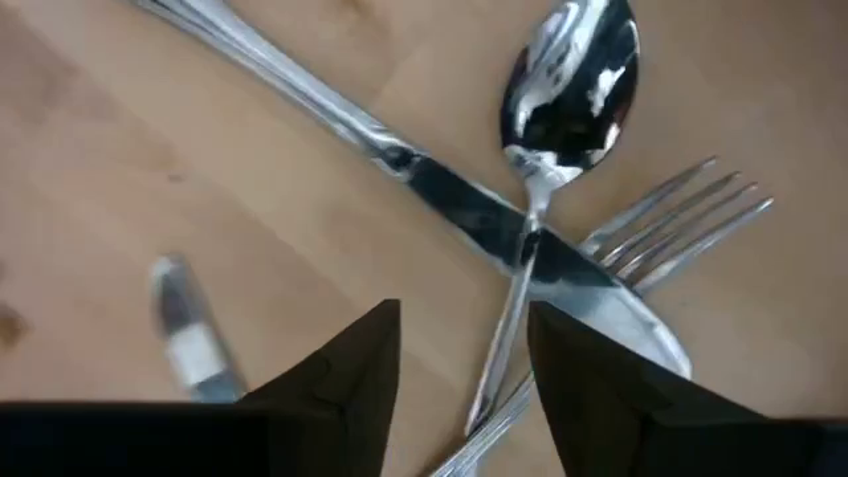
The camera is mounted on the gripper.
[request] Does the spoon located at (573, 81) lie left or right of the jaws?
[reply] Right
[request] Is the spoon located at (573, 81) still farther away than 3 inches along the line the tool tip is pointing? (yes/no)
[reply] No
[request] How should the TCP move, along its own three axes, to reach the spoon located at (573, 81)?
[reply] Right 1.2 inches, then up 2.2 inches, then forward 1.4 inches
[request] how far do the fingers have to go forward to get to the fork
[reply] 1.2 inches
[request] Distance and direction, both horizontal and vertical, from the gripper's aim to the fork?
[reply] Right 2.3 inches, then up 0.1 inches
